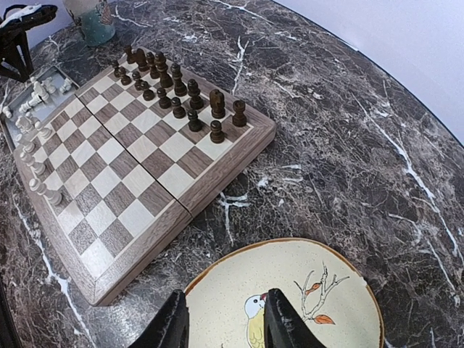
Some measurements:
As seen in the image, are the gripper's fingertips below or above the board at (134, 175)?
In the image, the gripper's fingertips are below the board at (134, 175).

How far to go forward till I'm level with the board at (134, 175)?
About 17 cm, forward only.

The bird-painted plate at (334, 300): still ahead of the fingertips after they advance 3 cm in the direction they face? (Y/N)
Y

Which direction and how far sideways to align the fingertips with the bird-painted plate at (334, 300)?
10 cm to the right, more or less.

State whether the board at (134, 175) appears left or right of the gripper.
Left, that's it.

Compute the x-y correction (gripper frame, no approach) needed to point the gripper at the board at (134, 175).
Shift 10 cm to the left and 3 cm down.

